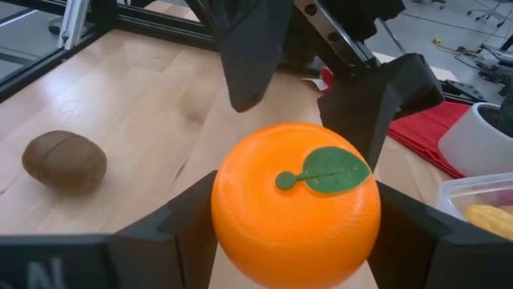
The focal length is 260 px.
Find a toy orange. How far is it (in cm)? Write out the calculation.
Position in the image: (296, 212)
Edges: (212, 205), (379, 205)
Span in the image = 379 - 212 = 167 px
Physical span ≈ 4.7 cm
Distance from the camera = focal length · physical span / span in the image = 260 · 4.7 / 167 = 7.3 cm
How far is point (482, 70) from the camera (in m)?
2.906
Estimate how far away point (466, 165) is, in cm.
35.2
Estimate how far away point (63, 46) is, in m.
0.402
